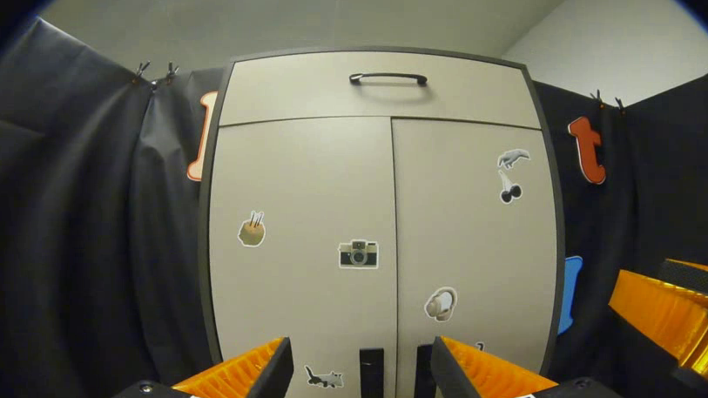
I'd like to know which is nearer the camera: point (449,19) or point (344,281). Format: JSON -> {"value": "point (344,281)"}
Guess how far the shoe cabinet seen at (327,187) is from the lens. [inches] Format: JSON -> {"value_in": 13.3}
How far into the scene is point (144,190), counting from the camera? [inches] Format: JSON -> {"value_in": 23.9}
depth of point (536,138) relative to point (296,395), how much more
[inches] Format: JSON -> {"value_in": 2.6}
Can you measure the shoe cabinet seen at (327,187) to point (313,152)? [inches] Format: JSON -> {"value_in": 2.2}
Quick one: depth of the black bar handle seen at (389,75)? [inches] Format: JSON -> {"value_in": 14.5}
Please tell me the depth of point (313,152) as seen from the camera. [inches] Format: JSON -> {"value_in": 13.7}
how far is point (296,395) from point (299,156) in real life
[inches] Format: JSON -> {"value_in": 14.5}
